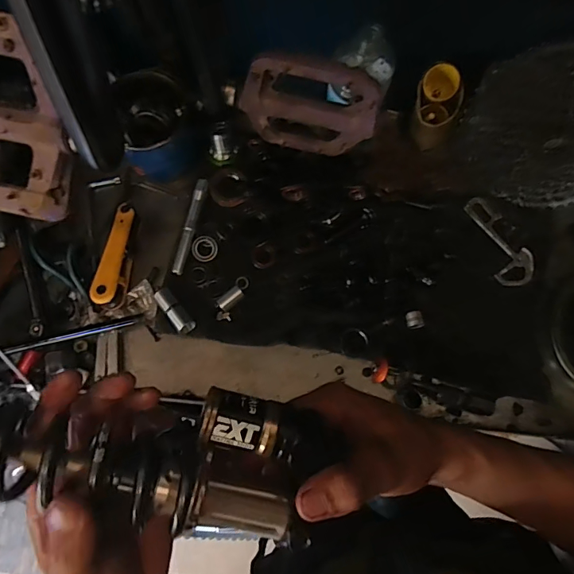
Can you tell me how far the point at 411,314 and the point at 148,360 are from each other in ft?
1.054

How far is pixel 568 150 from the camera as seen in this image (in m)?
0.507

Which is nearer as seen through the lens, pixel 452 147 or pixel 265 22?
pixel 265 22

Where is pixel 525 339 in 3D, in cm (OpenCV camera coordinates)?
(29.1, 6.4, 54.2)

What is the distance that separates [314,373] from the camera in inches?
21.07

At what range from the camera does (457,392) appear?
504 mm

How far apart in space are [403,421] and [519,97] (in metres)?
0.408

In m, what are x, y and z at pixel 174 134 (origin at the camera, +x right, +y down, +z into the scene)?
(-0.133, -0.181, 0.528)

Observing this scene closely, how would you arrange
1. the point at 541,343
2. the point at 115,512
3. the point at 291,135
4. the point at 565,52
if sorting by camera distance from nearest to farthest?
the point at 115,512 → the point at 291,135 → the point at 565,52 → the point at 541,343

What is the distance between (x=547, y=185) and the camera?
0.552m

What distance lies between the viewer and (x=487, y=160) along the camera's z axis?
556 mm

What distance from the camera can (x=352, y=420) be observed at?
0.296 m

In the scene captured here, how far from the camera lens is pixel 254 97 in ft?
1.035

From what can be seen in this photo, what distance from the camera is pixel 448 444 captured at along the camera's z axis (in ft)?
0.987

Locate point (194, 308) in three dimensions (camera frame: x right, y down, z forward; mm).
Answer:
(-113, 26, 543)

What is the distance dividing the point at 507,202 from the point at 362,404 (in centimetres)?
41.6

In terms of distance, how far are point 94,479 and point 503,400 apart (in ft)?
1.502

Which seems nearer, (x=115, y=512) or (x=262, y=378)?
(x=115, y=512)

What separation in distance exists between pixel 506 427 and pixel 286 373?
0.262 m

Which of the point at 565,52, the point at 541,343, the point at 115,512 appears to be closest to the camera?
the point at 115,512

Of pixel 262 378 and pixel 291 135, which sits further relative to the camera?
pixel 262 378

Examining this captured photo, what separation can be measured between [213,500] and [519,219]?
1.723 feet

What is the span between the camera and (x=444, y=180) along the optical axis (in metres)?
0.581
